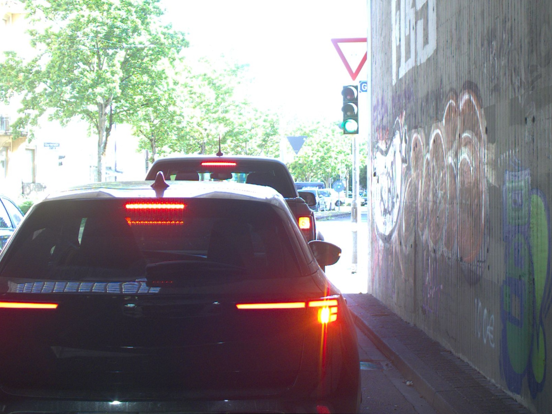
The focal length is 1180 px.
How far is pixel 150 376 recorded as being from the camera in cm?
458

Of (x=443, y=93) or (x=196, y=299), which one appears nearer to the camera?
(x=196, y=299)

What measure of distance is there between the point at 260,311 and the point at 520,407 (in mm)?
3481

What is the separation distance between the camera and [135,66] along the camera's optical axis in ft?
188

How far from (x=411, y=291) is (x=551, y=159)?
229 inches

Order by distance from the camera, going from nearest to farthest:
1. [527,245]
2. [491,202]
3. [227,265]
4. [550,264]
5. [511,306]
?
[227,265]
[550,264]
[527,245]
[511,306]
[491,202]

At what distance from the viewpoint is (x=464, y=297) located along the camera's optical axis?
990 centimetres

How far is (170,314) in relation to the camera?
4639mm

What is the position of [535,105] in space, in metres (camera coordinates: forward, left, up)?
(7.48, -1.64, 0.64)

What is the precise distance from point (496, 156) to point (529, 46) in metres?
1.18

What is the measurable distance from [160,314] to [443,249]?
261 inches

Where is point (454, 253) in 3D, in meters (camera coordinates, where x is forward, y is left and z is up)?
(10.36, -1.56, -0.41)

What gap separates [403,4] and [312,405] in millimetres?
9473

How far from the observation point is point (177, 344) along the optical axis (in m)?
4.55

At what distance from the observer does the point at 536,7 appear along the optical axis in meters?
7.44

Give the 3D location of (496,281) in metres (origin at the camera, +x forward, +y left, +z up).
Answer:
(8.61, -1.61, -0.54)

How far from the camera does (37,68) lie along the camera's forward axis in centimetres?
5635

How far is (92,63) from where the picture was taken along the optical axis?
199 ft

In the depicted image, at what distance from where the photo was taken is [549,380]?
23.3 ft

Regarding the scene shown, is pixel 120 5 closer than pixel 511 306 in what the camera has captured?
No

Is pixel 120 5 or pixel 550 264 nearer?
pixel 550 264

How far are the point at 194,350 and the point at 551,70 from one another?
138 inches

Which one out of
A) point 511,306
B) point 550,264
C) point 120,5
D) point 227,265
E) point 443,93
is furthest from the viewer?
point 120,5
